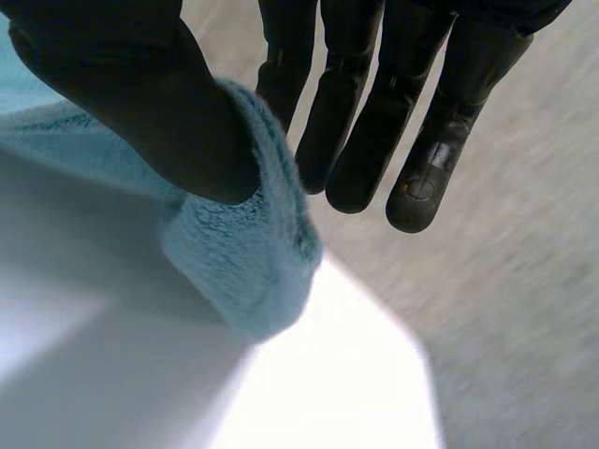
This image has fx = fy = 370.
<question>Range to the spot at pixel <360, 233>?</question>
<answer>25.0 in</answer>
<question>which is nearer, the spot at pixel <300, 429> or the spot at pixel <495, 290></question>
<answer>the spot at pixel <300, 429></answer>
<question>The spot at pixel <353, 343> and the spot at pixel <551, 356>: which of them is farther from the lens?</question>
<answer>the spot at pixel <551, 356></answer>
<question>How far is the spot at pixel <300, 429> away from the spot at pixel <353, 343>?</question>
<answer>7.2 in</answer>
